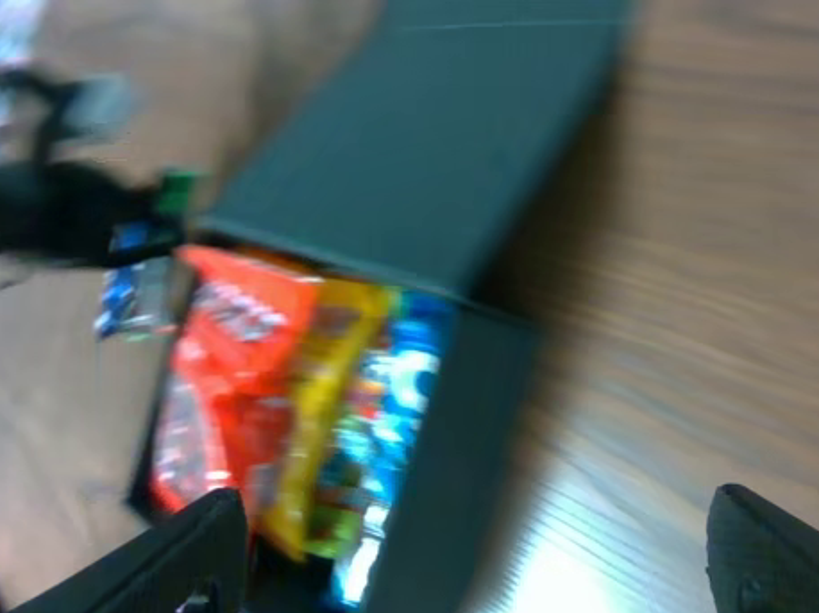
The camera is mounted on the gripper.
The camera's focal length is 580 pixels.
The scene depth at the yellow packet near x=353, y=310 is 0.316 meters.
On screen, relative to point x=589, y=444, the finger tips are lower.
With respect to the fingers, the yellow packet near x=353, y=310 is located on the left.
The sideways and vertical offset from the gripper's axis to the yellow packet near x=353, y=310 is 0.064 meters to the left and 0.056 meters down.
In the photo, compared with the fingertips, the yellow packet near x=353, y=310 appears higher.
